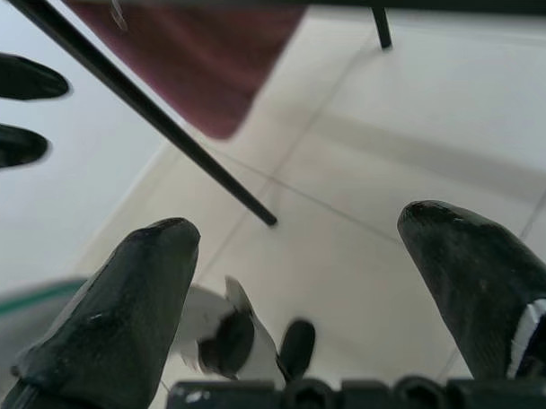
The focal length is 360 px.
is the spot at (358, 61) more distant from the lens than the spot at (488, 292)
Yep
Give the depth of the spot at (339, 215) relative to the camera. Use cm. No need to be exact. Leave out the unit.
84
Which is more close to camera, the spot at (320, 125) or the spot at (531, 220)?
spot at (531, 220)
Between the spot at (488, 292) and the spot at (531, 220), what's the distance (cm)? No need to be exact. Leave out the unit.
75
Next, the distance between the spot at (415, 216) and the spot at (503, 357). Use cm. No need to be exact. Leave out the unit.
4
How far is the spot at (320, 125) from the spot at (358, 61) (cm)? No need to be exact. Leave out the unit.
23
